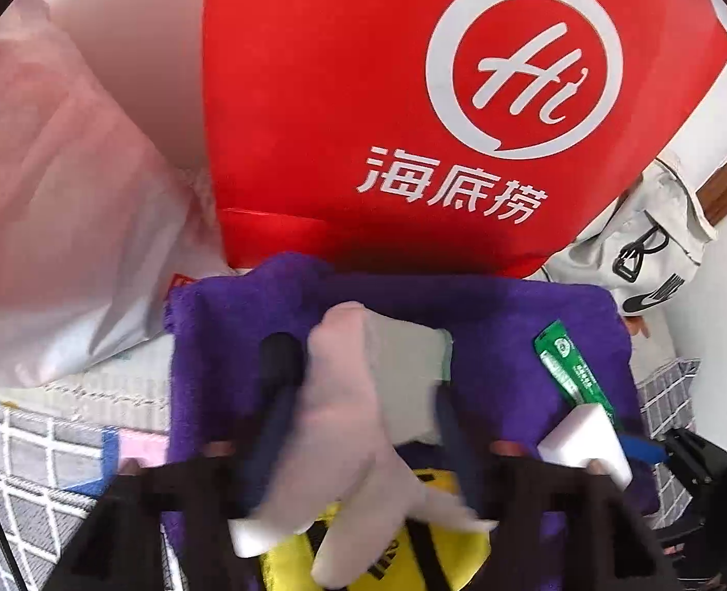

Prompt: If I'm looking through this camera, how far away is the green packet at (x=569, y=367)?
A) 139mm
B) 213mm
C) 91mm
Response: B

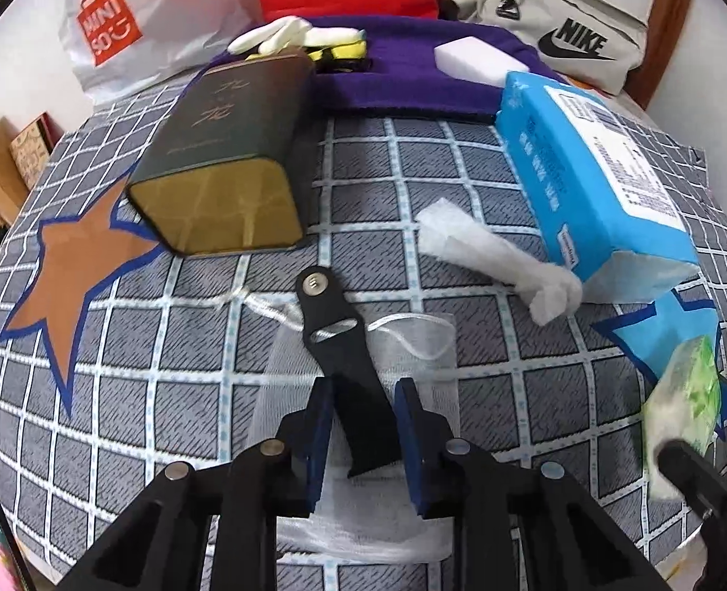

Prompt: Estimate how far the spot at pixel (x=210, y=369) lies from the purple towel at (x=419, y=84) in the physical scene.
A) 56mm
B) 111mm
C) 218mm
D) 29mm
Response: C

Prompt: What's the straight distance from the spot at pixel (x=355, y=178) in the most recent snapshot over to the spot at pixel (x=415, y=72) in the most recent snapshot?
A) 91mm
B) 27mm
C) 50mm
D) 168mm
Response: D

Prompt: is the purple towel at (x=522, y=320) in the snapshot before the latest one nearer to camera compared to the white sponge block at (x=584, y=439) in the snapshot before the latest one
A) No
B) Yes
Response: A

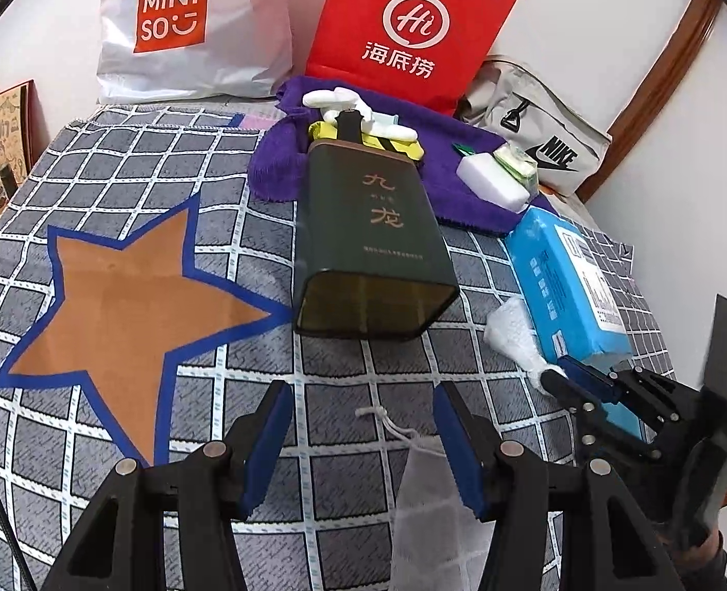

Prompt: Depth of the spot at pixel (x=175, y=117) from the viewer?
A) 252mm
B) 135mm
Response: A

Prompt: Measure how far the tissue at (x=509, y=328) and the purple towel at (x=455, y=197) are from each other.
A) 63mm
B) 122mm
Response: B

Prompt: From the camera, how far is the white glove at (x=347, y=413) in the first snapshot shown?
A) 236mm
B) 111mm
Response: B

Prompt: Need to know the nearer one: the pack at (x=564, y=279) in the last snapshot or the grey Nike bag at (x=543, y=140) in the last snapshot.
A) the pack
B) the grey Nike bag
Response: A

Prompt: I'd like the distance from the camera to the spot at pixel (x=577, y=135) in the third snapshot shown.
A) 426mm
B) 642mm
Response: A

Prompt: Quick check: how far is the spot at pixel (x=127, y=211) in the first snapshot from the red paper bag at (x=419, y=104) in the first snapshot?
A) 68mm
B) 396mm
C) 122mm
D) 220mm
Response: C

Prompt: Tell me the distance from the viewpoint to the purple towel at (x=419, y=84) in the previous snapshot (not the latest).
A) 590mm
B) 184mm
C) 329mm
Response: B

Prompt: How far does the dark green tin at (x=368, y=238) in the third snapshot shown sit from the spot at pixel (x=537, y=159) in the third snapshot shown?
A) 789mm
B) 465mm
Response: B

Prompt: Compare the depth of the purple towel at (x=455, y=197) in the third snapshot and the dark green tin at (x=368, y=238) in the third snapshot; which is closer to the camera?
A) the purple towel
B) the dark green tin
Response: B

